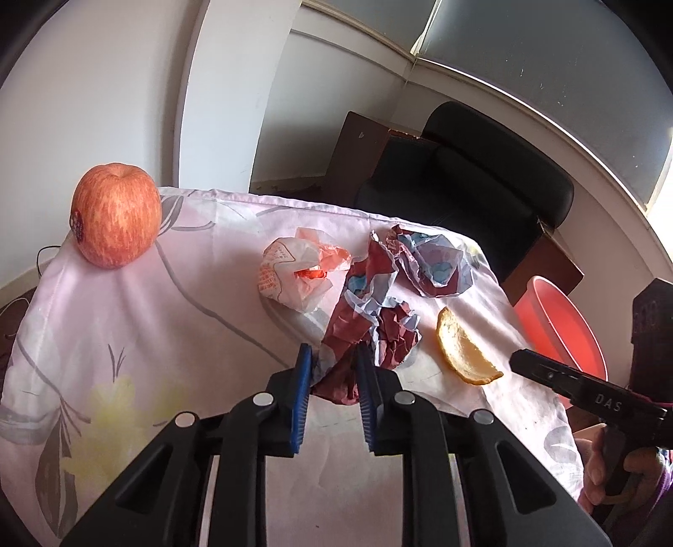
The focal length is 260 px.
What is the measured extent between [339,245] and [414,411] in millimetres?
205

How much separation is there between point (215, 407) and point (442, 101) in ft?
5.407

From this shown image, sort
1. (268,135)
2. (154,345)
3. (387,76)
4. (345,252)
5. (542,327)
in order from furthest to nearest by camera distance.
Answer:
(387,76) → (268,135) → (542,327) → (345,252) → (154,345)

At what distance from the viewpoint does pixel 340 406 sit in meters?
0.147

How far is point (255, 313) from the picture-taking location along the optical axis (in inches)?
6.82

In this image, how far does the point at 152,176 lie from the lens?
652mm

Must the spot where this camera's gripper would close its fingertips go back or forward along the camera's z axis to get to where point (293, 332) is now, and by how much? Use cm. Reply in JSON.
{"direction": "forward", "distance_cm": 4.3}

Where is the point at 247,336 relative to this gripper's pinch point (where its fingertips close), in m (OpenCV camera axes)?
(-0.055, -0.001, 0.028)

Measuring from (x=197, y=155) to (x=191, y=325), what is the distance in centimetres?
71.7

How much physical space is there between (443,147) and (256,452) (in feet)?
4.258

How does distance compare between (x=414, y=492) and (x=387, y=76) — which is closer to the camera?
(x=414, y=492)

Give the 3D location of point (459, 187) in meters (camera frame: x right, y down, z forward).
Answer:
(0.551, -0.433, 0.996)

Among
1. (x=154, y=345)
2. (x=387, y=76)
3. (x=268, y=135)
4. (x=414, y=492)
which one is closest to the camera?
(x=414, y=492)

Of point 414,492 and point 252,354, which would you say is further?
point 252,354

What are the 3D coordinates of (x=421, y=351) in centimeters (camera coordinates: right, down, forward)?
(7.1, 5.4, 19.9)

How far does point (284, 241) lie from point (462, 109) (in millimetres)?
1322

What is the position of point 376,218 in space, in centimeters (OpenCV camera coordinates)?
(4.9, -7.7, 29.2)

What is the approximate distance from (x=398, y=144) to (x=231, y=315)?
845 millimetres

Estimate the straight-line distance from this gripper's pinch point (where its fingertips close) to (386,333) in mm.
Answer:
30

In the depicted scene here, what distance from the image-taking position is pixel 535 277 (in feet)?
1.020

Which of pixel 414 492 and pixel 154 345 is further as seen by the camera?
pixel 154 345

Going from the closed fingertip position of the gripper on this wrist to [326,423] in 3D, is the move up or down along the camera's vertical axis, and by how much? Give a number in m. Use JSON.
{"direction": "down", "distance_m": 0.046}

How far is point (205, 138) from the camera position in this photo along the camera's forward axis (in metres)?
0.611

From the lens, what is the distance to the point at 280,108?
92.4cm

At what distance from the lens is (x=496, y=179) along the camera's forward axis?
934 millimetres

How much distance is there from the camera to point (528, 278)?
0.574 m

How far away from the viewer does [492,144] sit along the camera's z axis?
90.6cm
